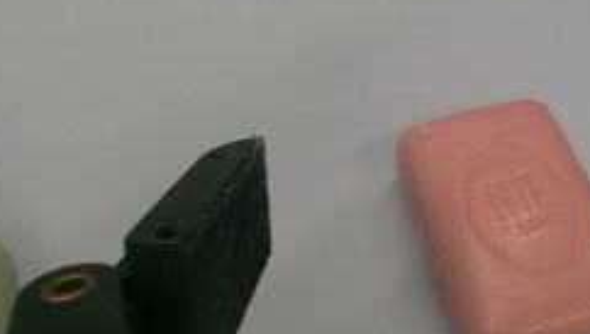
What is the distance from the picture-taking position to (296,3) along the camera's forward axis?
23.4cm

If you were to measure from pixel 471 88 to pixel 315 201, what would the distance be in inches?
3.01

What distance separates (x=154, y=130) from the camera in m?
0.208

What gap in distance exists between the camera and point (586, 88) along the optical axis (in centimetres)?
19.3

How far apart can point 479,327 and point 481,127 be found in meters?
0.059

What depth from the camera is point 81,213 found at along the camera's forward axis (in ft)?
0.635

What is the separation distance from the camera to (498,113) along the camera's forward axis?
0.158m

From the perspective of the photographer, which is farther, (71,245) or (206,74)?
(206,74)

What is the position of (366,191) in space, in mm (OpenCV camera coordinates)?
(25, 8, 183)

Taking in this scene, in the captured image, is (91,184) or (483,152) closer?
(483,152)

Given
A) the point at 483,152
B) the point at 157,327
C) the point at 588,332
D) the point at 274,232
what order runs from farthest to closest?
the point at 274,232, the point at 483,152, the point at 588,332, the point at 157,327

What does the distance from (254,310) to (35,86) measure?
0.431ft

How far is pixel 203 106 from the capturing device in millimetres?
211

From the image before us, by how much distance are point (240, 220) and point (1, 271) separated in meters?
0.122

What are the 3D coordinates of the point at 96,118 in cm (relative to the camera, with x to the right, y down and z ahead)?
(-7.4, -1.9, 21.4)

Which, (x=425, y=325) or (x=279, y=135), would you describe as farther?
(x=279, y=135)

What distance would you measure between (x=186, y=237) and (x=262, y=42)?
0.540 ft

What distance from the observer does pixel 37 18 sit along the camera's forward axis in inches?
9.74

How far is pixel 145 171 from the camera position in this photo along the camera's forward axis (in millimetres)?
199

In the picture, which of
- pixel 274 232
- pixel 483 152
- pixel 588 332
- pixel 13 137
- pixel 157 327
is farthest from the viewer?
pixel 13 137

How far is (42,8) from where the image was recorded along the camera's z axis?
25.0 cm

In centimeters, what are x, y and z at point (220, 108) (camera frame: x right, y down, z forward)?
(-2.7, -2.3, 20.9)

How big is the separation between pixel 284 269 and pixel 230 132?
0.190 ft
